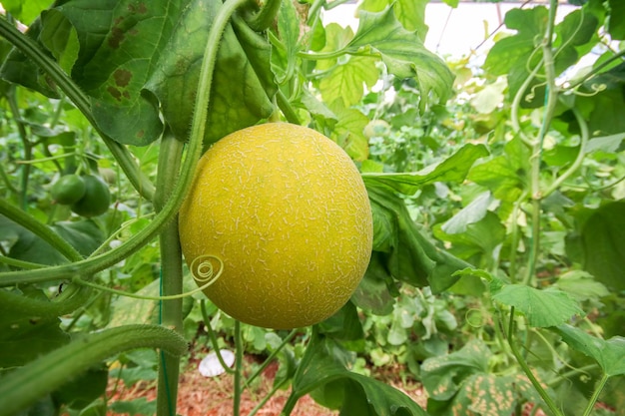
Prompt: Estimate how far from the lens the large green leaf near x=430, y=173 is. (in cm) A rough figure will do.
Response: 41 cm.

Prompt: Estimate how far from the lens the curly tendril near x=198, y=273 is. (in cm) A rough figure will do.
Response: 31 cm.

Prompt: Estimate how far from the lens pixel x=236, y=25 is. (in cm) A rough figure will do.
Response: 33 cm.

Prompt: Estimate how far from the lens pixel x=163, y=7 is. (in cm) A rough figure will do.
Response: 34 cm.

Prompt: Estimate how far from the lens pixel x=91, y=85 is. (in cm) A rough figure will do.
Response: 34 cm.

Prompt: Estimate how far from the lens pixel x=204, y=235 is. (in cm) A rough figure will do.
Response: 31 cm.

